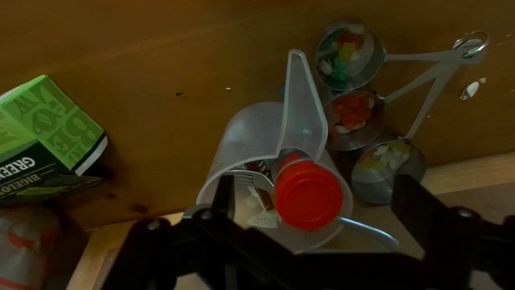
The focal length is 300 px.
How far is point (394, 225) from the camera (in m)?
0.342
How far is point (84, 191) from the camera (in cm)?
41.1
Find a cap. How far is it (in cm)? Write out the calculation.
Pixel: (308, 187)
Endpoints: (276, 178), (337, 214)
Span in the image = sqrt((337 - 276)**2 + (214 - 178)**2) = 71 px
Actual span ~ 5.6 cm
Depth = focal length * actual span / span in the image = 300 * 5.6 / 71 = 23.7 cm
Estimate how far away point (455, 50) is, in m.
0.259
